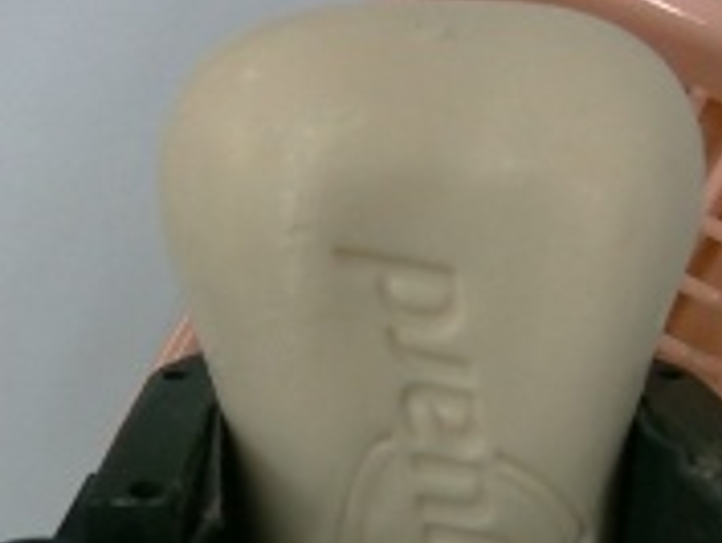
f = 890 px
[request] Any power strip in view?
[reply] No.
[request] At which pixel can you see the soap bar, and how far away, in mm? Answer "NOT_FOUND" if you can't see it.
[reply] [430, 373], 72 mm
[request] Give me the range from the camera to the point at [524, 463].
[reply] Approx. 74 mm.
[request] Calculate the distance from the point at [495, 357] to the point at [617, 496].
[reply] Approx. 23 mm.
